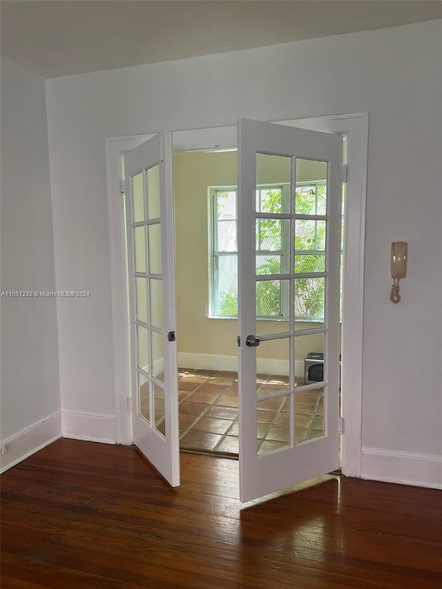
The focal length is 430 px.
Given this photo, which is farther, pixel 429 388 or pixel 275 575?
pixel 429 388

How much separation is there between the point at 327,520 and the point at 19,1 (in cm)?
294

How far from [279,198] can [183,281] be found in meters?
2.99

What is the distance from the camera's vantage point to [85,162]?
3000 millimetres

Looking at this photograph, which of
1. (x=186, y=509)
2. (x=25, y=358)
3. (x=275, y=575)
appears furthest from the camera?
(x=25, y=358)

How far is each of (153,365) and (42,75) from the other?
210cm

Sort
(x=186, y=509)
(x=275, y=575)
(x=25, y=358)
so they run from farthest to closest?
(x=25, y=358), (x=186, y=509), (x=275, y=575)

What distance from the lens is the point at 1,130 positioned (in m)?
2.65

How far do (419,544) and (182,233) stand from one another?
3.92 metres

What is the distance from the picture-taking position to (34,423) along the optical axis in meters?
2.99

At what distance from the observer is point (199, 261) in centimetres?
512

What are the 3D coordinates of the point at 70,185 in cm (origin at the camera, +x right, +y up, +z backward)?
(-106, 77, -306)

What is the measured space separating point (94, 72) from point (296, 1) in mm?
1459

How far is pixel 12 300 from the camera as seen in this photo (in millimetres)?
2791

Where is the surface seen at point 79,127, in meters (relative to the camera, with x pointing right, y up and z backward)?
(-0.98, 1.15, -2.98)

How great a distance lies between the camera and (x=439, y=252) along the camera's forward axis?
2.40m

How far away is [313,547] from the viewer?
2029 mm

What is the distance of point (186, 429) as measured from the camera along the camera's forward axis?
3363 millimetres

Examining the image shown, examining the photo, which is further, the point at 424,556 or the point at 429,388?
the point at 429,388

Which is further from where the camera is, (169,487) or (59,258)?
(59,258)

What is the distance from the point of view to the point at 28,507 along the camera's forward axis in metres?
2.37

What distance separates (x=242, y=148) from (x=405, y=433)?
6.12 feet

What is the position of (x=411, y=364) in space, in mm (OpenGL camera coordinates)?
(1104, -403, -2502)
